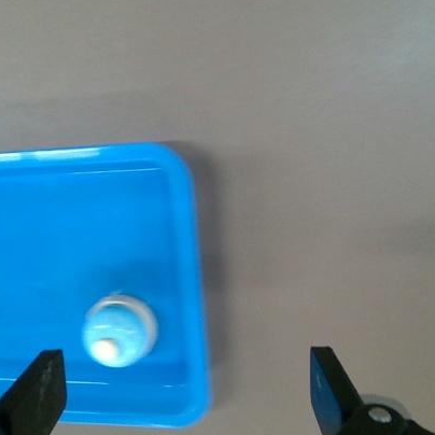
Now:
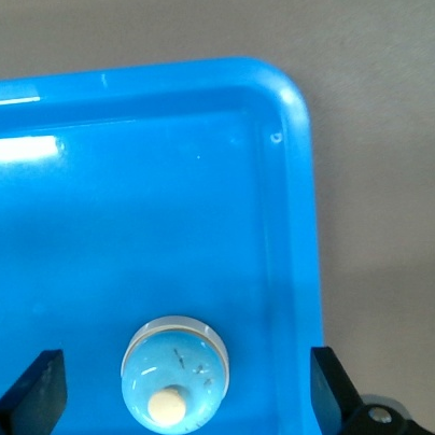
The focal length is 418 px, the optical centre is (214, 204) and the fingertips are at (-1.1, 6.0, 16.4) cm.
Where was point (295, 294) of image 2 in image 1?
[185, 280]
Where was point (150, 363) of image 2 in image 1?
[98, 323]
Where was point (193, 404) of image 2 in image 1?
[122, 350]
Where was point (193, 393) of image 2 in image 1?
[121, 343]
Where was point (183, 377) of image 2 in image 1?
[115, 334]
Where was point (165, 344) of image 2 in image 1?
[108, 313]
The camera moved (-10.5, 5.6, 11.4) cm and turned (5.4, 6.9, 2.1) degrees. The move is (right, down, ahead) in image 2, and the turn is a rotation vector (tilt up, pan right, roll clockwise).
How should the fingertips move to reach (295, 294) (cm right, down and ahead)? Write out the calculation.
Match in image 1: (185, 280)
Lens distortion: small
Corrected for the turn = (185, 280) rotated by (-5.4, -6.9, -2.1) degrees = (136, 325)
Disparity in x = 136 - 295 = -159 px
Pixels from centre = 136 - 214 = -78 px
Depth = (focal length * move right - pixels from centre * move ahead) / disparity = (418 * (-10.5) - (-78) * 11.4) / (-159) = (-4389 - (-889.2)) / (-159) = -3499.8 / (-159) = 22.0 cm
Right of the camera = (x - centre x) * depth / focal length = (295 - 214) * 22.0 / 418 = 4.3 cm
Down from the camera = (y - centre y) * depth / focal length = (294 - 204) * 22.0 / 418 = 4.7 cm
Offset = (right, down, depth) - fingertips = (4.3, 4.7, 22.0) - (-1.1, 6.0, 16.4) = (5.4, -1.3, 5.6) cm
Would closing now pinch that exact spot? no
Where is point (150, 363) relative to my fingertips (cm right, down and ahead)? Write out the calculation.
Match in image 1: (98, 323)
Lens distortion: small
Corrected for the turn = (98, 323) rotated by (-5.4, -6.9, -2.1) degrees = (42, 379)
Disparity in x = 42 - 150 = -108 px
Pixels from centre = 42 - 214 = -172 px
Depth = (focal length * move right - pixels from centre * move ahead) / disparity = (418 * (-10.5) - (-172) * 11.4) / (-108) = (-4389 - (-1960.8)) / (-108) = -2428.2 / (-108) = 22.5 cm
Right of the camera = (x - centre x) * depth / focal length = (150 - 214) * 22.5 / 418 = -3.4 cm
Down from the camera = (y - centre y) * depth / focal length = (363 - 204) * 22.5 / 418 = 8.6 cm
Offset = (right, down, depth) - fingertips = (-3.4, 8.6, 22.5) - (-1.1, 6.0, 16.4) = (-2.3, 2.6, 6.1) cm
Would closing now pinch that exact spot? no
